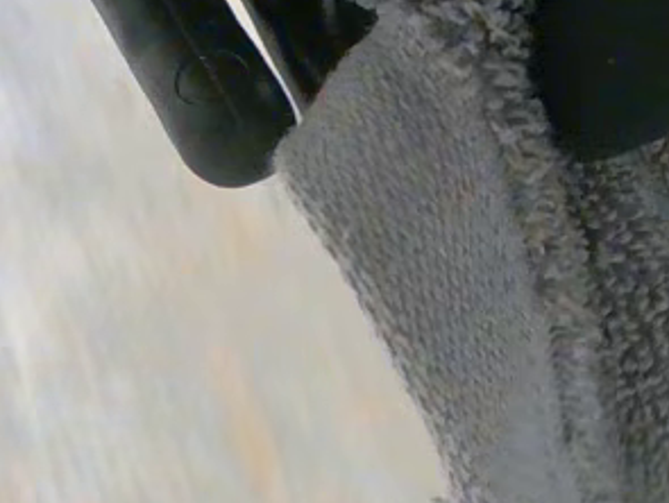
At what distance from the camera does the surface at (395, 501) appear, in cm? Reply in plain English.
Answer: It's 52.7 centimeters away.
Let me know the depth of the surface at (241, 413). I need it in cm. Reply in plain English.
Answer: Close to 56.6 centimeters.
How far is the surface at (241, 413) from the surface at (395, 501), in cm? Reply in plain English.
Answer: 10.9 centimeters or so.
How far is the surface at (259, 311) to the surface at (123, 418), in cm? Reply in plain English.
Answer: I'd say 10.3 centimeters.
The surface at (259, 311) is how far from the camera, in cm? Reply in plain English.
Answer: About 58.8 centimeters.
